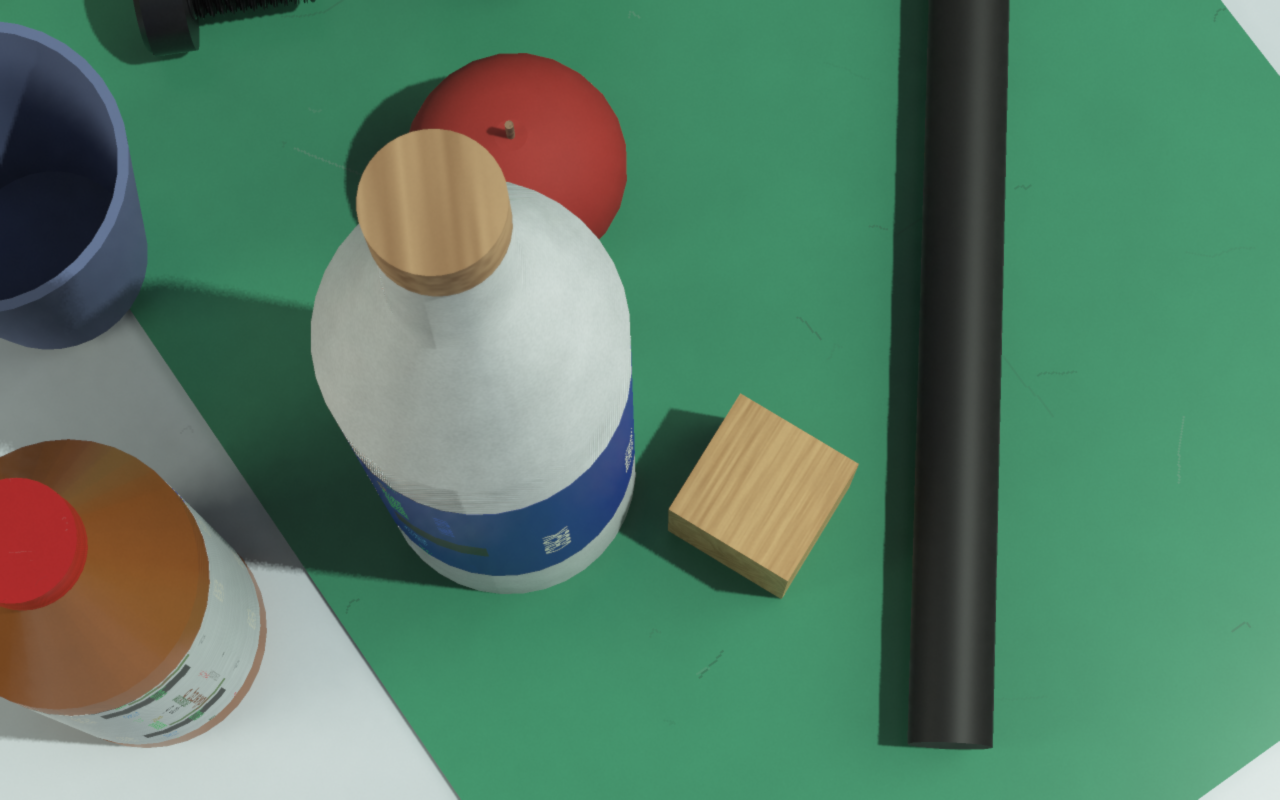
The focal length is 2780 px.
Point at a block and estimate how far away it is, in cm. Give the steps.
Location: (760, 496)
Opposite edges: (720, 561), (800, 429)
Apparent size = √((800 − 720)² + (561 − 429)²) = 154 px
True size ≈ 4.7 cm
Depth = focal length × true size ÷ apparent size = 2780 × 4.7 ÷ 154 = 84.8 cm
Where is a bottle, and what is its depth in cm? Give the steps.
Location: (479, 366)
Opposite edges: (314, 367), (630, 355)
Apparent size = √((630 − 314)² + (367 − 355)²) = 316 px
True size ≈ 7.4 cm
Depth = focal length × true size ÷ apparent size = 2780 × 7.4 ÷ 316 = 65.1 cm
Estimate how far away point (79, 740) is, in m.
0.827
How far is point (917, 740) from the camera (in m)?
0.804
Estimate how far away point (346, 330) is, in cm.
63.3
